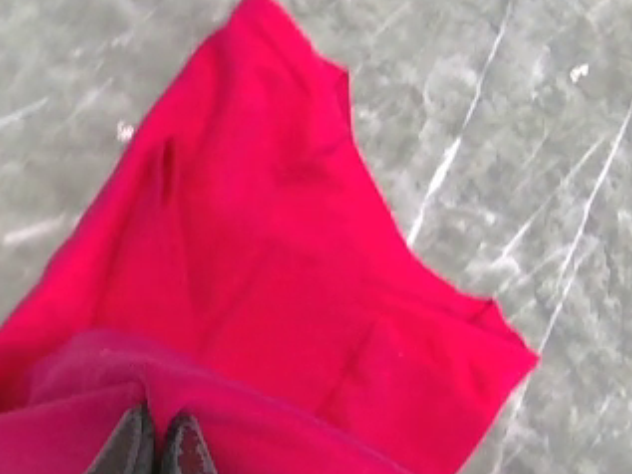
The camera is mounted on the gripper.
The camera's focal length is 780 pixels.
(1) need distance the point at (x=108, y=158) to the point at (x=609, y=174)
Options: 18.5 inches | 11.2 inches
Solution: 11.2 inches
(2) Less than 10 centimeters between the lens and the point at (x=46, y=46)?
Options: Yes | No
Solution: No
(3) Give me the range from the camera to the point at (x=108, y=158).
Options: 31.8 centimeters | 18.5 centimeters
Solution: 31.8 centimeters
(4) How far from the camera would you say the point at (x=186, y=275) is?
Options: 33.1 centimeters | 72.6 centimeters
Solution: 33.1 centimeters
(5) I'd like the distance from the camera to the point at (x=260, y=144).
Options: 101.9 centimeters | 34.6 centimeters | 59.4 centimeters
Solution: 34.6 centimeters
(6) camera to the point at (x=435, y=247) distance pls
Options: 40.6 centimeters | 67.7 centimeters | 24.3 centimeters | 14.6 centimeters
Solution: 40.6 centimeters
